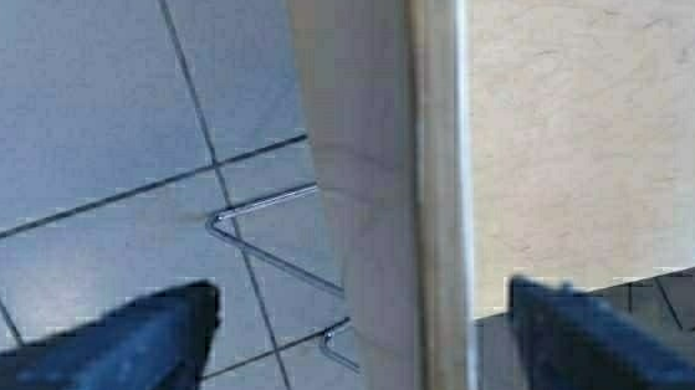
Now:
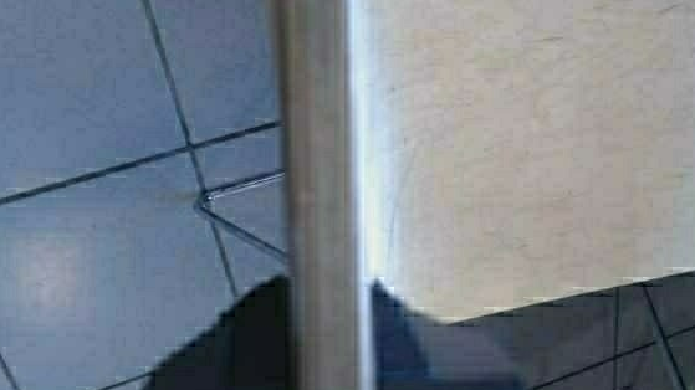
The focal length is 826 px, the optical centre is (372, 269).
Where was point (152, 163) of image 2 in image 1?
[182, 179]
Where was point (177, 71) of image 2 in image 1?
[204, 91]
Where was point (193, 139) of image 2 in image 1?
[218, 158]
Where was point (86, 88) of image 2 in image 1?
[120, 110]
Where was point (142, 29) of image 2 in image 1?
[171, 52]
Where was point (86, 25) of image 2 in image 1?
[119, 50]
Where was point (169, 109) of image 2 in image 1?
[197, 128]
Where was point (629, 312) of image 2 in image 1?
[641, 311]
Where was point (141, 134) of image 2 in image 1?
[171, 152]
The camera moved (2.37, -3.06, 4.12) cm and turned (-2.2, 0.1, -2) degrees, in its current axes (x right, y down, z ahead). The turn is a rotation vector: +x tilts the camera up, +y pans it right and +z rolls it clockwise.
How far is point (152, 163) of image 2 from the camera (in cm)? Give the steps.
Match in image 1: (182, 179)
Lens distortion: small
Corrected for the turn = (182, 179) rotated by (2.2, -0.1, 2) degrees = (183, 140)
Shift in x = 183 - 152 = 31 px
Pixels from centre = 183 - 372 = -189 px
Depth = (focal length × move right - pixels from centre × move ahead) / shift = (826 × 2.37 - (-189) × 4.12) / 31 = (1957.62 - (-778.68)) / 31 = 2736.3 / 31 = 88.3 cm
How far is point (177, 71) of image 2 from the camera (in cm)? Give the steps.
Match in image 1: (204, 91)
Lens distortion: small
Corrected for the turn = (204, 91) rotated by (2.2, -0.1, 2) degrees = (208, 52)
Shift in x = 208 - 177 = 31 px
Pixels from centre = 208 - 372 = -164 px
Depth = (focal length × move right - pixels from centre × move ahead) / shift = (826 × 2.37 - (-164) × 4.12) / 31 = (1957.62 - (-675.68)) / 31 = 2633.3 / 31 = 84.9 cm
